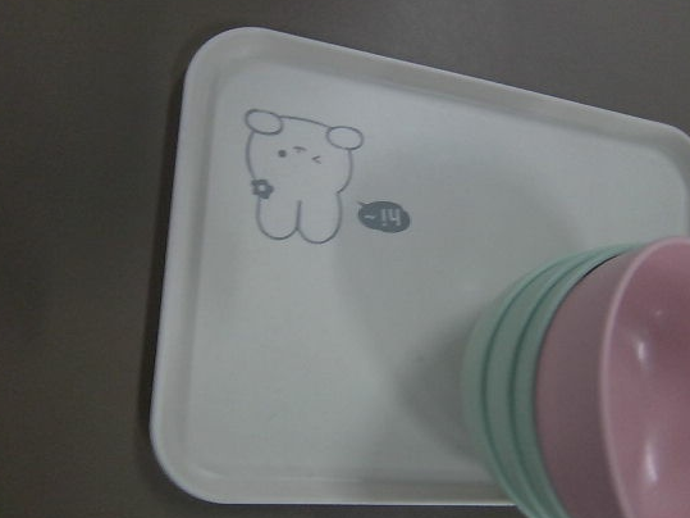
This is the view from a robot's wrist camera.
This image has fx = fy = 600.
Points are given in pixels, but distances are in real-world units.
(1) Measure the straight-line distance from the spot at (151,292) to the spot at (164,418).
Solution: 5.6 cm
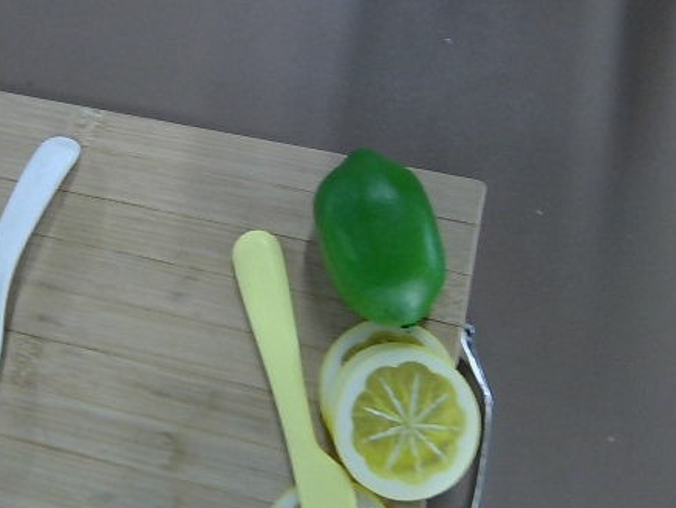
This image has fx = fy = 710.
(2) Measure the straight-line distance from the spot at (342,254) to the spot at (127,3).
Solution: 18.3 cm
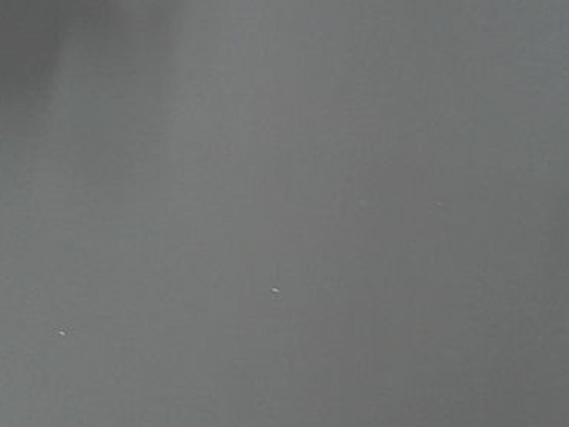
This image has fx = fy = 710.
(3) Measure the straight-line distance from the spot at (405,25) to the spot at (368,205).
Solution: 9.0 cm
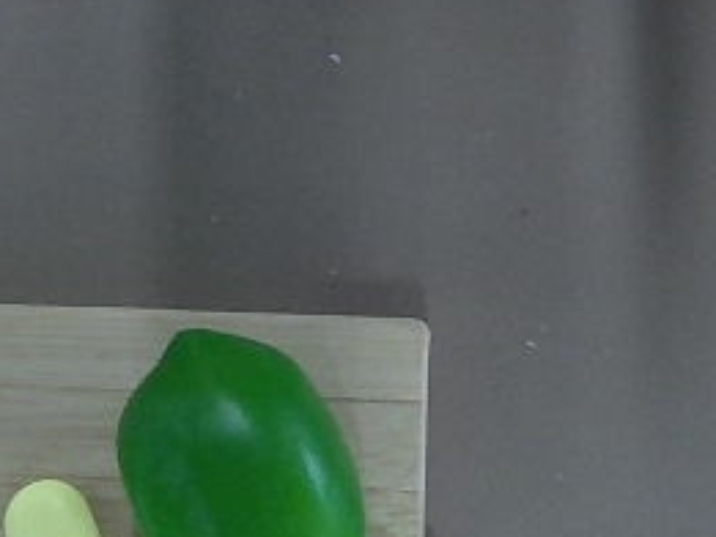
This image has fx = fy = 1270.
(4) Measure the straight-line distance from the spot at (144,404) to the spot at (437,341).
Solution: 8.6 cm
